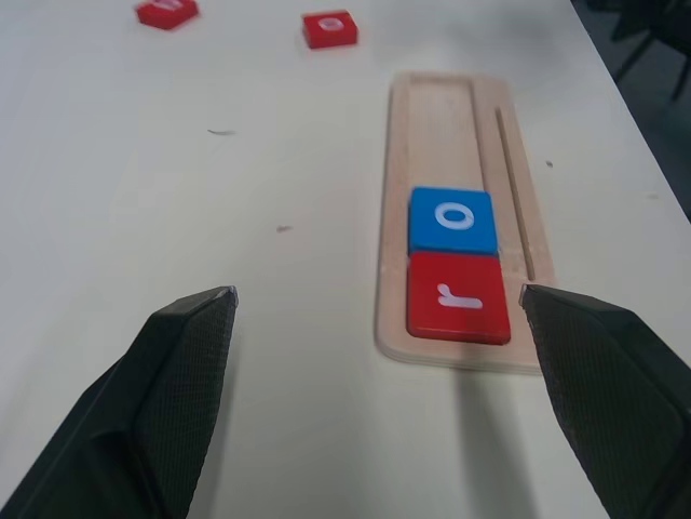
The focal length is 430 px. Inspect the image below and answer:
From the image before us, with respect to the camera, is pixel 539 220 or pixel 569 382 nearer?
pixel 569 382

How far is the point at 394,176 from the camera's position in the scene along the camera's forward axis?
0.195 metres

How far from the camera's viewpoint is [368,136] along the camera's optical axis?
0.225 meters

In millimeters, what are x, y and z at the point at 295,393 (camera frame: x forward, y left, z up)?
(140, 16, -43)

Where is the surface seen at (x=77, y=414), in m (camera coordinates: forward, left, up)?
(0.061, 0.038, -0.022)

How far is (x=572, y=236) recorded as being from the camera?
0.602 feet

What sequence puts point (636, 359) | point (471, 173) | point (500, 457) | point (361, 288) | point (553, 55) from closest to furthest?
1. point (636, 359)
2. point (500, 457)
3. point (361, 288)
4. point (471, 173)
5. point (553, 55)

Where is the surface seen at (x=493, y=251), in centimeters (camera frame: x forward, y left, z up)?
(15.6, -5.4, 0.3)

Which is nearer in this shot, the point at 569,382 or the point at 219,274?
the point at 569,382

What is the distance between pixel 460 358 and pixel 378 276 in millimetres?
45

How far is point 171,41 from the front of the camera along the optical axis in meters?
0.285

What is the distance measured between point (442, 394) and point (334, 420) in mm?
37

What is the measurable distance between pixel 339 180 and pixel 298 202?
0.079 feet

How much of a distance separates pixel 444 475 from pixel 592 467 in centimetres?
5.9

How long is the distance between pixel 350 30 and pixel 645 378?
26.3 centimetres

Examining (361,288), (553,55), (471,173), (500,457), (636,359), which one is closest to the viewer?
(636,359)

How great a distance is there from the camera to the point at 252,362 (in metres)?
0.146

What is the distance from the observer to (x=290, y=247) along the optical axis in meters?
0.177

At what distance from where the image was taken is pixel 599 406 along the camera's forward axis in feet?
0.247

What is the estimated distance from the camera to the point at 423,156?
208mm

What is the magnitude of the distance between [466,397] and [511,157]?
12.1 cm

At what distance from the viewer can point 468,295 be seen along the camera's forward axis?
0.484 ft
